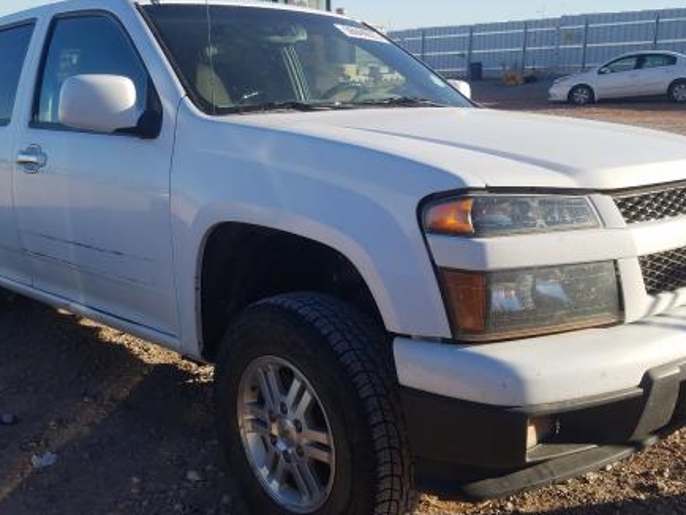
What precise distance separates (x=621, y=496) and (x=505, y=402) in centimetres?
118

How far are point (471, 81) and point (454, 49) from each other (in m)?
2.83

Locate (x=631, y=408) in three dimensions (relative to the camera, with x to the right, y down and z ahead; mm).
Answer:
(791, 414, 2402)

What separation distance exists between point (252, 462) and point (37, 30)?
8.29ft

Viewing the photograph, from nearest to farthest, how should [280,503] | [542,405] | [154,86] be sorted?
1. [542,405]
2. [280,503]
3. [154,86]

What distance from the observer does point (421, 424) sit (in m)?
2.41

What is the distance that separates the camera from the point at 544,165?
8.53ft

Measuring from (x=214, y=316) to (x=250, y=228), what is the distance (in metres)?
0.44

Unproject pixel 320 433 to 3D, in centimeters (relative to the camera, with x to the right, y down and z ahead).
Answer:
(-7, 55, 270)

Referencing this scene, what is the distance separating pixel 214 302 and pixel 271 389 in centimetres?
53

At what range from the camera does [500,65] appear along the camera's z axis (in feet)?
128

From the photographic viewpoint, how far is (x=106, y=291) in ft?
12.1

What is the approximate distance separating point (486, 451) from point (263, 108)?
1.68 m

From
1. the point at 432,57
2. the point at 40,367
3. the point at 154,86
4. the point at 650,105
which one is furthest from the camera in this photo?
the point at 432,57

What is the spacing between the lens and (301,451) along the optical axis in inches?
110

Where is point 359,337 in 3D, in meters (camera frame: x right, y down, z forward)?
(0.05, 0.24, 2.57)

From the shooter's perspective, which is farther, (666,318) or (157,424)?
(157,424)

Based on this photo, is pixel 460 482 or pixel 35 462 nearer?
pixel 460 482

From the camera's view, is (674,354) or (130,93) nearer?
(674,354)

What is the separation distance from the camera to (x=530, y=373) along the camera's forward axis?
2278mm

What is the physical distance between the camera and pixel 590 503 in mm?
3130

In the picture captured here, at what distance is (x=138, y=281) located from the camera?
136 inches

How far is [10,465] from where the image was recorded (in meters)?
3.48
